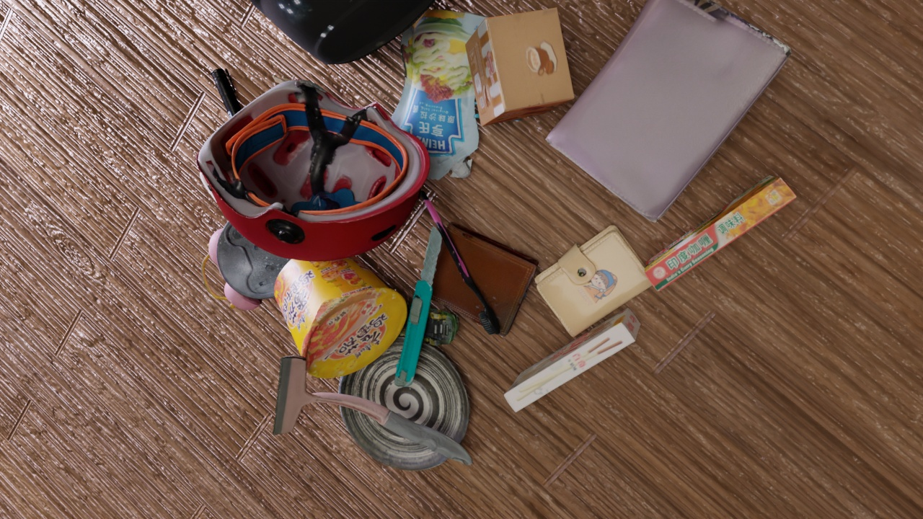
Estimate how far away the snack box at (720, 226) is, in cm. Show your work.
Endpoints: (648, 279), (787, 184)
Physical span ≈ 17.2 cm
Span in the image = √((787 - 648)² + (279 - 184)²) = 168 px
Focal length ≈ 660 px
Distance = focal length × physical span / span in the image = 660 × 17.2 / 168 = 67.6 cm
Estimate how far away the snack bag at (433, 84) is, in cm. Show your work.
Endpoints: (440, 9), (432, 180)
Physical span ≈ 19.8 cm
Span in the image = √((440 - 432)² + (180 - 9)²) = 171 px
Distance = focal length × physical span / span in the image = 660 × 19.8 / 171 = 76.4 cm
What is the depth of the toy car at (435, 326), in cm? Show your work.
Endpoints: (405, 322), (455, 336)
Physical span ≈ 6.4 cm
Span in the image = √((455 - 405)² + (336 - 322)²) = 52 px
Distance = focal length × physical span / span in the image = 660 × 6.4 / 52 = 81.2 cm
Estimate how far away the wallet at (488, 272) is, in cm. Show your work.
Endpoints: (437, 259), (522, 301)
Physical span ≈ 11.3 cm
Span in the image = √((522 - 437)² + (301 - 259)²) = 95 px
Distance = focal length × physical span / span in the image = 660 × 11.3 / 95 = 78.5 cm
